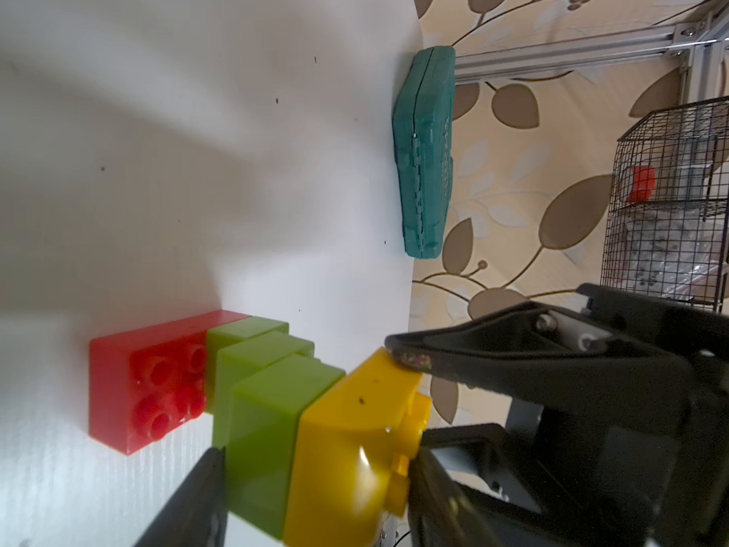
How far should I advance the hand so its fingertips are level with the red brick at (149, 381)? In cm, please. It's 1.8 cm.
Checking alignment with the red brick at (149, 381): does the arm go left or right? Should be left.
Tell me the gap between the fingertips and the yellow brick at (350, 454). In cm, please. approx 2.5 cm
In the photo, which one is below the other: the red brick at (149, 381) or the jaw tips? The jaw tips appear below the red brick at (149, 381) in the photo.
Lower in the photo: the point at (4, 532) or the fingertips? The point at (4, 532) is lower in the photo.
